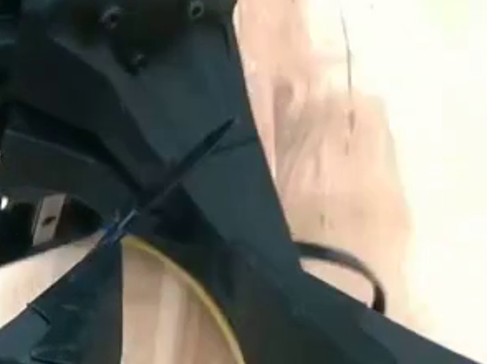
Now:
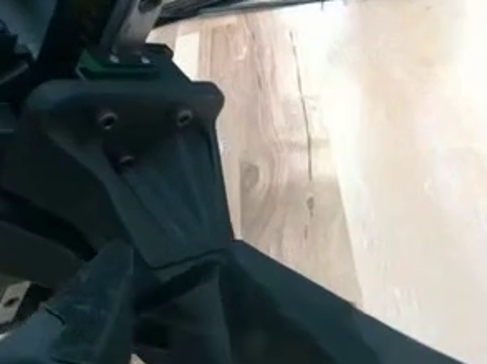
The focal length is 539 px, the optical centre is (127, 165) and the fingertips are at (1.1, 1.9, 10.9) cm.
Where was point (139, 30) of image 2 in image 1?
out of view
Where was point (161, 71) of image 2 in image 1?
out of view
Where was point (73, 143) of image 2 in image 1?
[79, 44]
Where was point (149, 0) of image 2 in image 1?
out of view
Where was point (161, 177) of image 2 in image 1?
[176, 76]
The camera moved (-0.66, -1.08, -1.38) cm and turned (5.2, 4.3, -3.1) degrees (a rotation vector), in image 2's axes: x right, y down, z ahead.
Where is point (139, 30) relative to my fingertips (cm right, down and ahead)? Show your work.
Same point in image 1: out of view, so can't triangulate
Depth by eye ≈ 13.1 cm
Right of the camera = (x - centre x) · depth / focal length = (139 - 127) · 13.1 / 539 = 0.3 cm
Down from the camera = (y - centre y) · depth / focal length = (30 - 165) · 13.1 / 539 = -3.3 cm
Offset = (right, down, depth) - fingertips = (0.3, -3.3, 13.1) - (1.1, 1.9, 10.9) = (-0.8, -5.2, 2.2) cm
Between the fingers? no
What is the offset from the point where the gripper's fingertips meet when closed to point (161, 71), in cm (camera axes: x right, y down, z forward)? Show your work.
Same point in image 1: out of view, so can't triangulate
Depth by eye ≈ 13.9 cm
Right of the camera = (x - centre x) · depth / focal length = (161 - 127) · 13.9 / 539 = 0.9 cm
Down from the camera = (y - centre y) · depth / focal length = (71 - 165) · 13.9 / 539 = -2.4 cm
Offset = (right, down, depth) - fingertips = (0.9, -2.4, 13.9) - (1.1, 1.9, 10.9) = (-0.2, -4.3, 3.0) cm
Between the fingers? no
